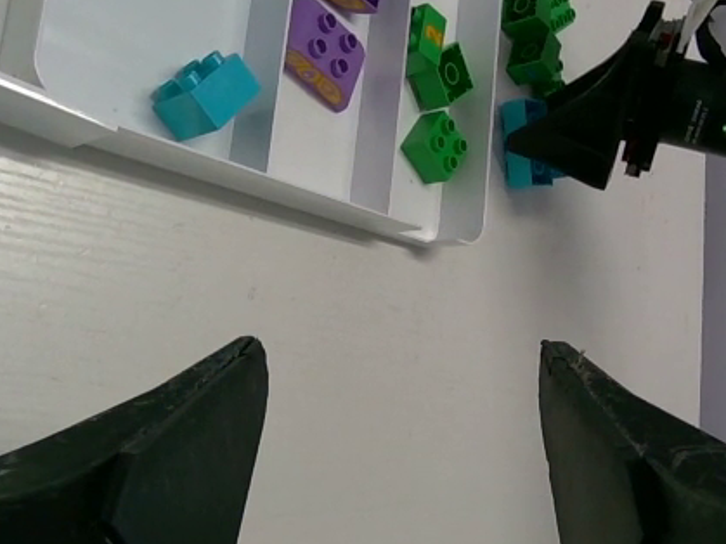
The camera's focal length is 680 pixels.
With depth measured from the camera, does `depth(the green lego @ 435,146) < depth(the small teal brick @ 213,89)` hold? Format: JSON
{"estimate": "no"}
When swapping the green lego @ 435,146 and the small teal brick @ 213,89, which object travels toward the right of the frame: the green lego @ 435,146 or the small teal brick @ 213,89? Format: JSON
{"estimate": "the small teal brick"}
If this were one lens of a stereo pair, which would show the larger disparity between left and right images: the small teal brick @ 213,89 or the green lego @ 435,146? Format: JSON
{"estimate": "the small teal brick"}
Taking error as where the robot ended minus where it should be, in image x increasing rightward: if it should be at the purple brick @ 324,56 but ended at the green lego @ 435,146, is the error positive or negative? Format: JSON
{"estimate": "positive"}
